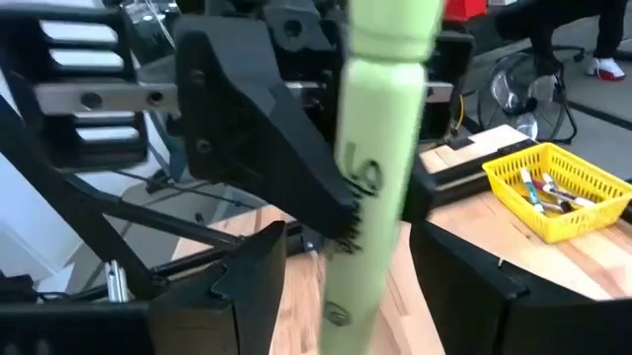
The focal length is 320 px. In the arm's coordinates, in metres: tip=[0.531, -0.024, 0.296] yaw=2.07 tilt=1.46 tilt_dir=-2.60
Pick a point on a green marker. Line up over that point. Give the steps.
Green marker: pixel (396, 24)
Where the gripper would land: (352, 231)
Offset right in the image ~ 0.025 m
Offset up in the image ~ -0.023 m, after correcting for the viewing angle (in raw pixels, the point is above the landing spot)
Image right, in the arm's axes = (cos(yaw), sin(yaw)) = (cos(2.07), sin(2.07)) = (-0.479, 0.878)
Image up, in the arm's axes = (-sin(yaw), cos(yaw)) = (-0.878, -0.479)
Move = offset right * image right + offset up * image up = 0.025 * (-0.479, 0.878) + (-0.023) * (-0.878, -0.479) = (0.008, 0.033) m
New position = tip + move = (0.531, -0.024) + (0.008, 0.033) = (0.539, 0.009) m
Length of the move = sqrt(0.008**2 + 0.033**2) = 0.034 m
Lined up before moving (within 0.02 m)? 0.034 >= 0.02, so no
